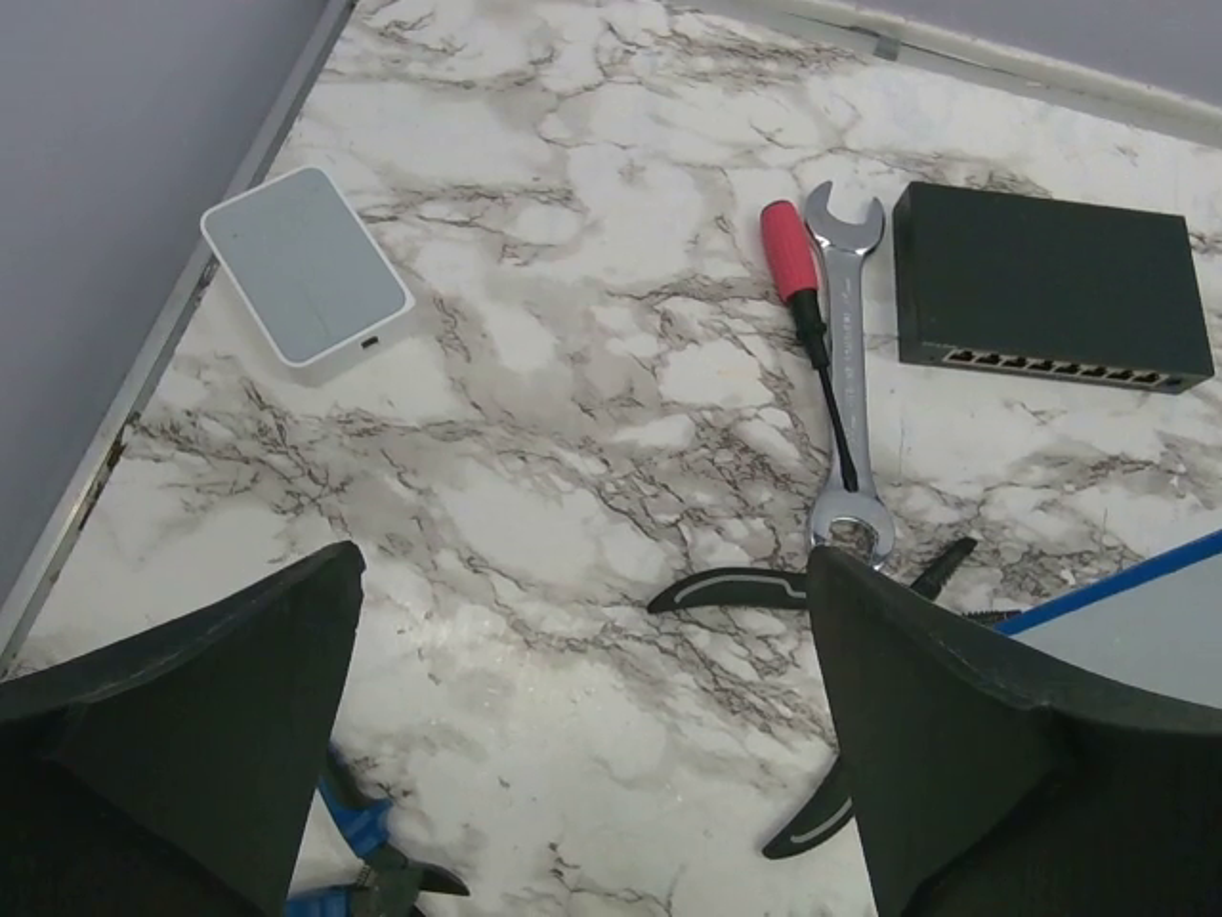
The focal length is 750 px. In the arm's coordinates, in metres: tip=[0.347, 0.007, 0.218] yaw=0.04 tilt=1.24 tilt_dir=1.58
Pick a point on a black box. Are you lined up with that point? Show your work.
Black box: at (1012, 285)
Where the gripper would land, going straight down: (562, 669)
Gap right in the picture ≈ 0.230 m
Gap up in the picture ≈ 0.194 m
Picture right, in the arm's axes = (cos(yaw), sin(yaw)) = (cos(0.04), sin(0.04)) = (0.999, 0.040)
Picture up, in the arm's axes = (-sin(yaw), cos(yaw)) = (-0.040, 0.999)
Move = gap right × picture right + gap up × picture up = 0.230 × (0.999, 0.040) + 0.194 × (-0.040, 0.999) = (0.222, 0.203) m
New position = tip + move = (0.347, 0.007) + (0.222, 0.203) = (0.569, 0.210) m
Length of the move = √(0.222² + 0.203²) = 0.301 m
Lined up (within 0.02 m)? 0.301 ≥ 0.02, so no
